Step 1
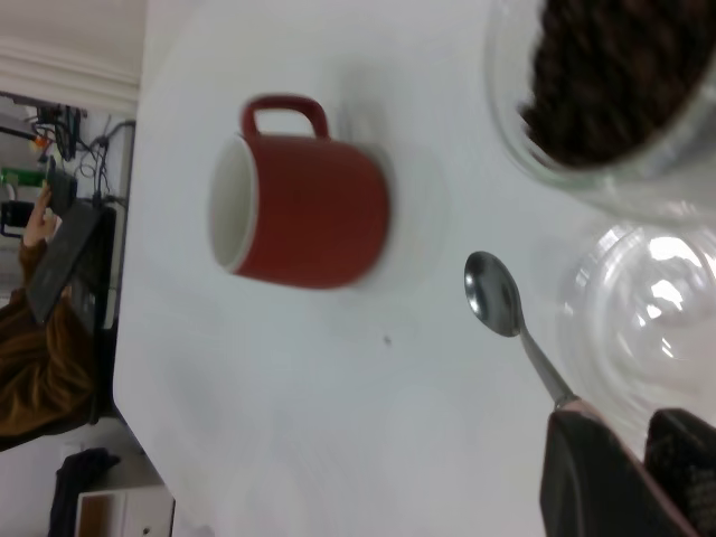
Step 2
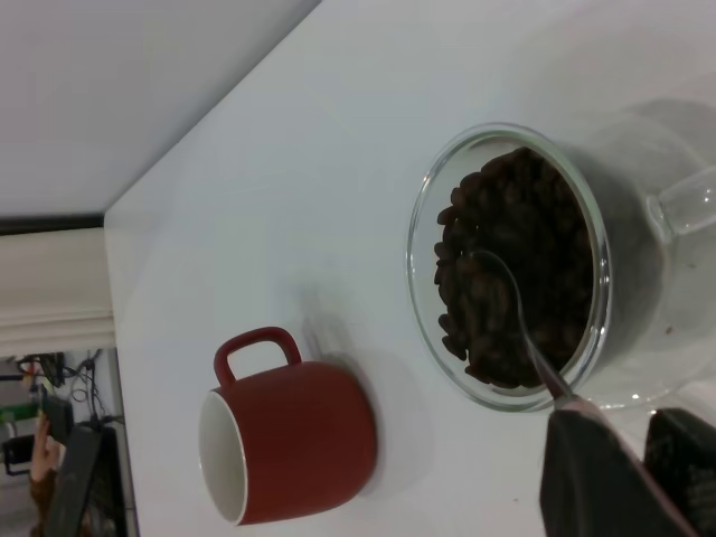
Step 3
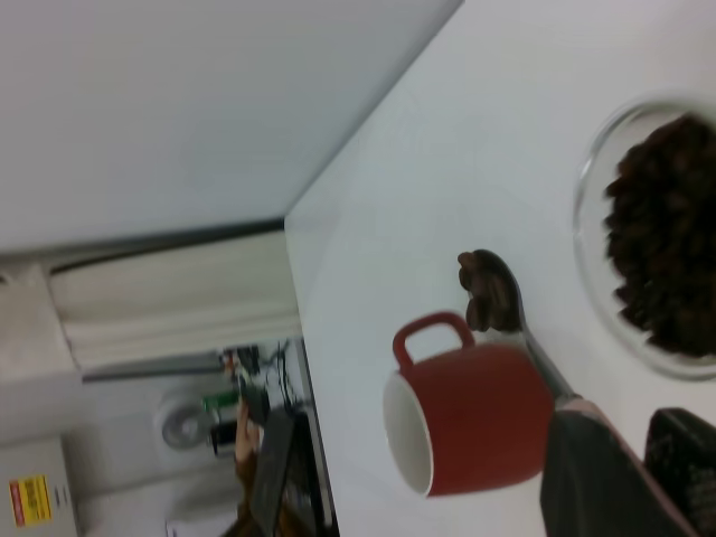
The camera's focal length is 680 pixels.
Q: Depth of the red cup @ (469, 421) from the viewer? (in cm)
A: 39 cm or so.
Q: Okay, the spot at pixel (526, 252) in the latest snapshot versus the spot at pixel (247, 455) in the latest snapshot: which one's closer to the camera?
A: The spot at pixel (526, 252) in the latest snapshot is the nearer one.
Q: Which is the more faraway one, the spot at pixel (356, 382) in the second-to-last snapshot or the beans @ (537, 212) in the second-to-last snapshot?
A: Probably the spot at pixel (356, 382) in the second-to-last snapshot.
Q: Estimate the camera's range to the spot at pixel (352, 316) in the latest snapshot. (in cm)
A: Roughly 79 cm.
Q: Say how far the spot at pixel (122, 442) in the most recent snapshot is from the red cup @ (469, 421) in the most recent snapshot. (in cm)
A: roughly 254 cm
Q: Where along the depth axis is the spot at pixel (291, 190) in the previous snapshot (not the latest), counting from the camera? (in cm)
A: Estimated at 49 cm.
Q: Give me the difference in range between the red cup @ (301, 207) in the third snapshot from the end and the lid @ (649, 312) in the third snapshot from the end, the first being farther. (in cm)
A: Around 11 cm, I think.
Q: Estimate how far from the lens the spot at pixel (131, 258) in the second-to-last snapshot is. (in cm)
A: Roughly 88 cm.
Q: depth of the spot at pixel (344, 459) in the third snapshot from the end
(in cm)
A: I'd estimate 44 cm.
